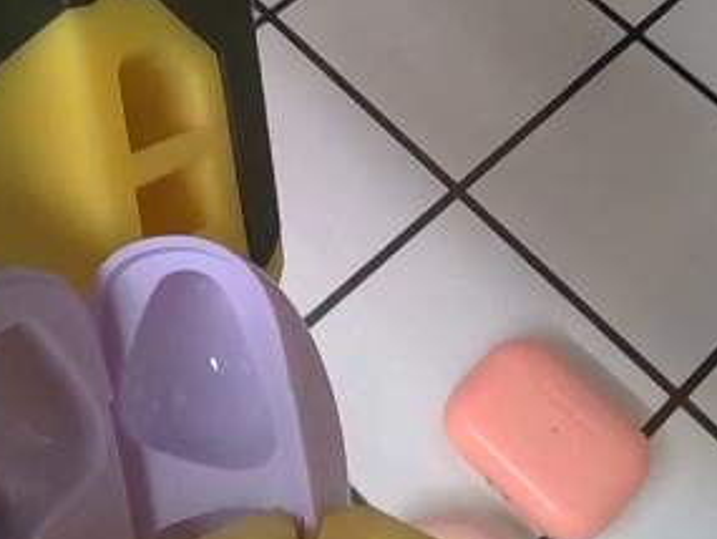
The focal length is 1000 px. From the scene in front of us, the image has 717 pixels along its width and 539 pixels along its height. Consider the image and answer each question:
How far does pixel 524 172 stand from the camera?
35.9 centimetres

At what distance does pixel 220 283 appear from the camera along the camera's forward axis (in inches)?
3.50

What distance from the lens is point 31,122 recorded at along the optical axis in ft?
0.333

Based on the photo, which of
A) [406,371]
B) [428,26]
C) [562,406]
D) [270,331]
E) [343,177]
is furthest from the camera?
[428,26]

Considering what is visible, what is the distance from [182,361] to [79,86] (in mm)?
28

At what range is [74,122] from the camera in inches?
3.80

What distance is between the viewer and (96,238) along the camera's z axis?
0.331ft

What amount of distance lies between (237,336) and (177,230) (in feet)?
0.063

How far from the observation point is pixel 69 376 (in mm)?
88

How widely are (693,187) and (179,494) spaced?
1.000ft

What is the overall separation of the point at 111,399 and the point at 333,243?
24.9cm

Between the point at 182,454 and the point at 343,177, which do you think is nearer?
the point at 182,454

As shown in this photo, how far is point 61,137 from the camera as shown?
99 millimetres

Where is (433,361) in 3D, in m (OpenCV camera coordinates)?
(0.024, 0.030, 0.331)

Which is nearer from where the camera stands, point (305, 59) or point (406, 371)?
point (406, 371)

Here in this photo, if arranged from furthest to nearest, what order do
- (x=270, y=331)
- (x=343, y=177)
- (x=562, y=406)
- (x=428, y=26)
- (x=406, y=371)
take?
(x=428, y=26) > (x=343, y=177) > (x=406, y=371) > (x=562, y=406) > (x=270, y=331)

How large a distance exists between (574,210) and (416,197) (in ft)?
0.183

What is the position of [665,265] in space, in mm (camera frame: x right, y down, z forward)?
(105, -2, 351)

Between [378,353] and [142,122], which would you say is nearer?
[142,122]

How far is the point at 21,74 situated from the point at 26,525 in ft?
0.149

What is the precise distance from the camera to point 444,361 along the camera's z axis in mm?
331

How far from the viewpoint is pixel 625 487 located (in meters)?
0.303

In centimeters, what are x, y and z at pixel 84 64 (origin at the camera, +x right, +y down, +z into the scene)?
(-2.7, -2.0, 9.3)
